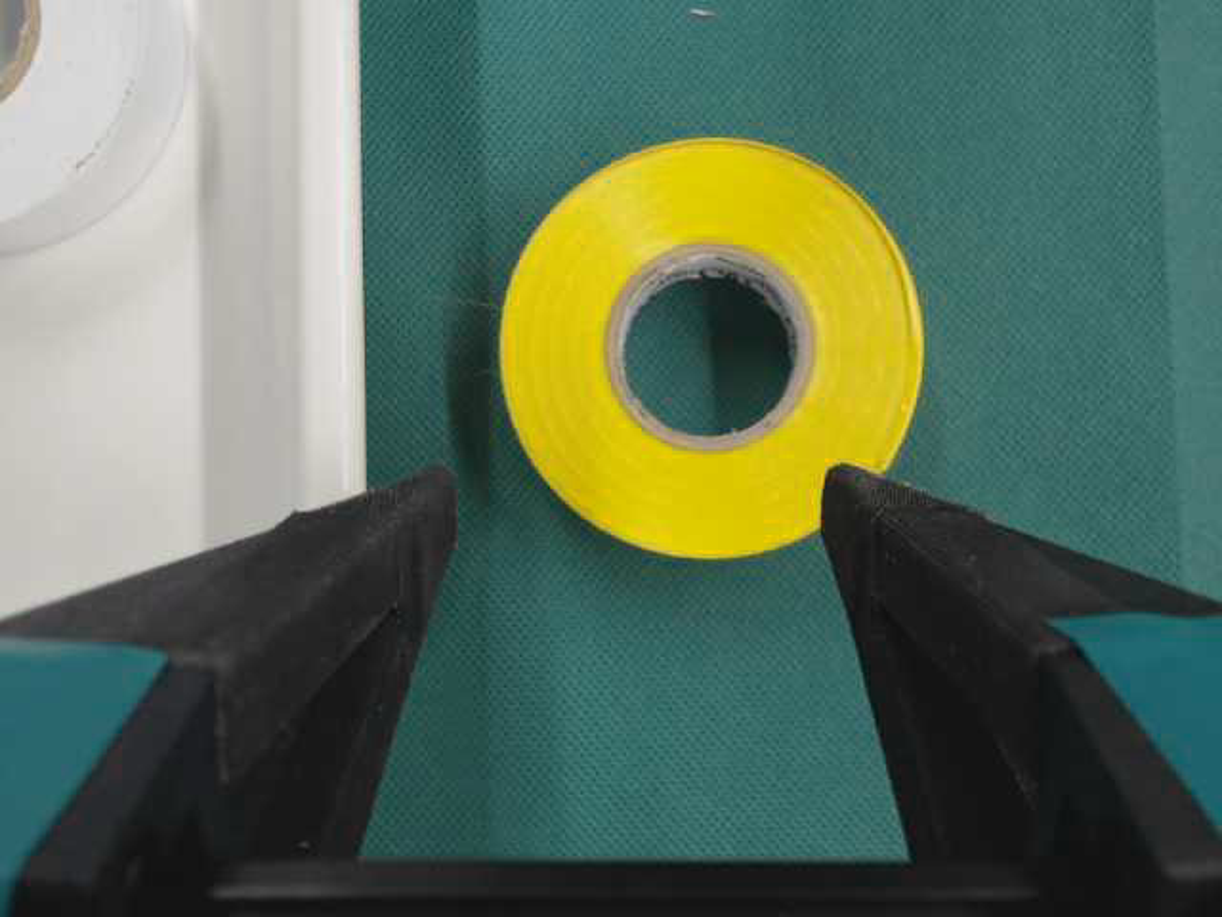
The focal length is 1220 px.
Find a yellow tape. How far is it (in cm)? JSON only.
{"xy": [684, 209], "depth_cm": 21.1}
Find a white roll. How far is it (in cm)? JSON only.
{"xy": [90, 113], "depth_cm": 21.8}
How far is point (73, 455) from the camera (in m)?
0.23
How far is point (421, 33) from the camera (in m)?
0.23
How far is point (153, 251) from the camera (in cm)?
23.3
